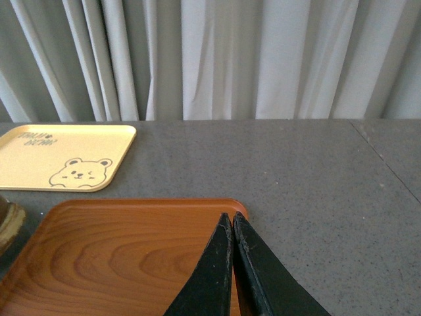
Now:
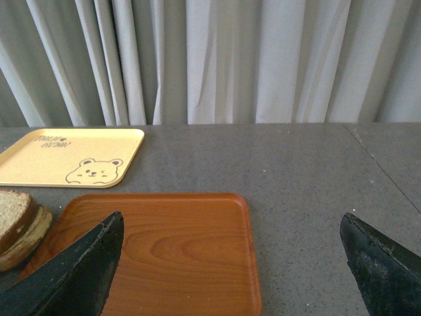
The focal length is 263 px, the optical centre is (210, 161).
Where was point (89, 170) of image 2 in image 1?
[75, 171]
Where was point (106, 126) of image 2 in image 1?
[96, 121]
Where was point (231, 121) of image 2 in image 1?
[229, 117]
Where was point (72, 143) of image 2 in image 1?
[58, 140]
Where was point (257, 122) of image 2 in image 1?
[257, 118]
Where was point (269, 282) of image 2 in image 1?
hidden
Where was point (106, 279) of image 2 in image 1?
on the gripper
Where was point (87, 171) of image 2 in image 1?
[73, 172]
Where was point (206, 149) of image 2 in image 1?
[203, 148]
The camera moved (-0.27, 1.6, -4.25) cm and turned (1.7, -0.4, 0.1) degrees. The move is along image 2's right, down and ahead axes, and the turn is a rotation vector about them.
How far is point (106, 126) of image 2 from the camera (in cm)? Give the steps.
In image 1: (96, 121)
Lens distortion: small
Corrected for the turn = (96, 121) rotated by (-1.7, 0.4, -0.1) degrees = (99, 129)
Parallax in x = 99 - 106 = -7 px, too small to triangulate
Estimated depth: about 72.8 cm
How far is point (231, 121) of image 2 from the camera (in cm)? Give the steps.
In image 1: (229, 117)
Lens distortion: small
Corrected for the turn = (229, 117) rotated by (-1.7, 0.4, -0.1) degrees = (231, 125)
Parallax in y = 125 - 121 = 4 px, too small to triangulate
Estimated depth: about 70.8 cm
